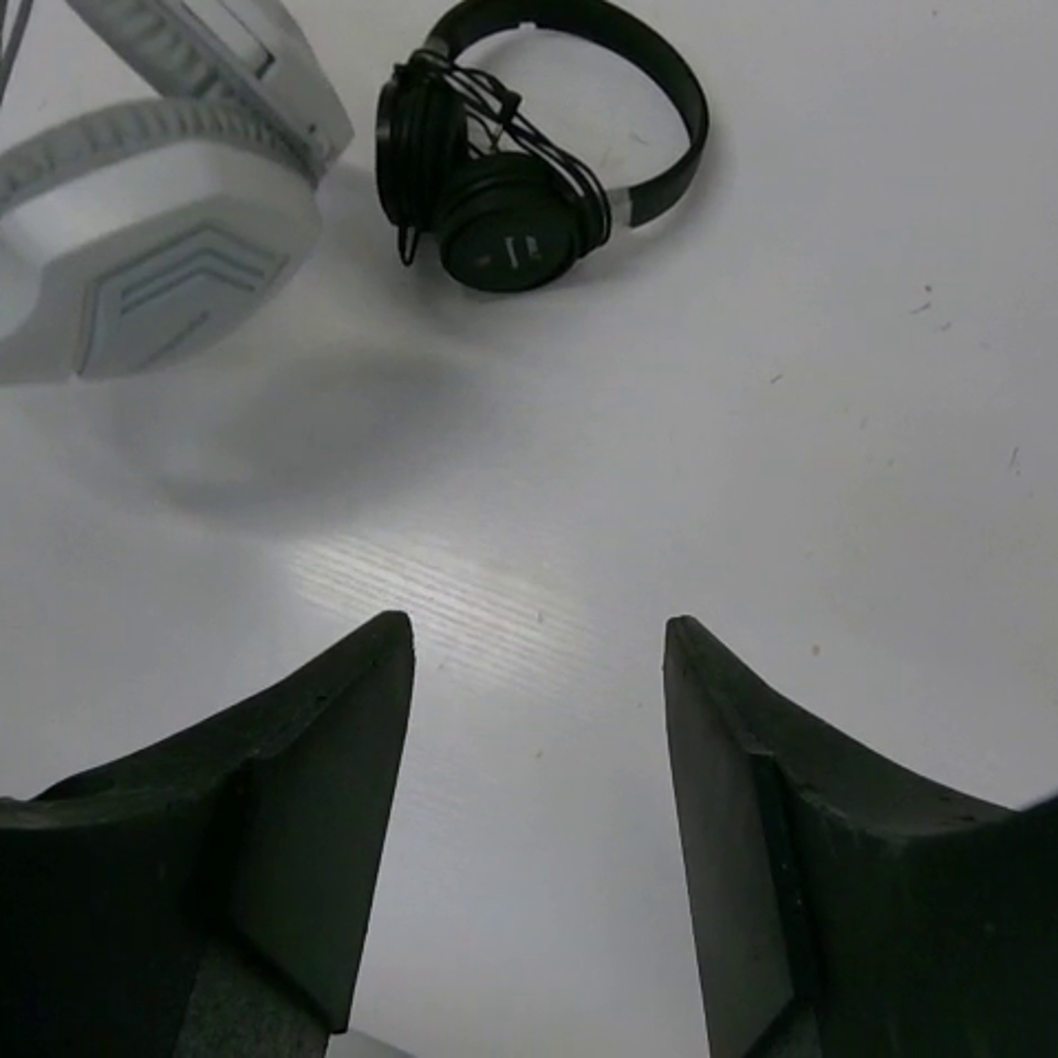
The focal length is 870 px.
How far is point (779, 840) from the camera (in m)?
0.070
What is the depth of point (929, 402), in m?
0.413
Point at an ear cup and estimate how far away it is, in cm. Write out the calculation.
Position in the image: (508, 214)
Edges: (435, 231), (575, 215)
Apparent span = √((575 − 435)² + (231 − 215)²) = 141 px
Actual span ≈ 6.5 cm
Distance = focal length × actual span / apparent span = 870 × 6.5 / 141 = 40.1 cm
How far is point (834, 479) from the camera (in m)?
0.408
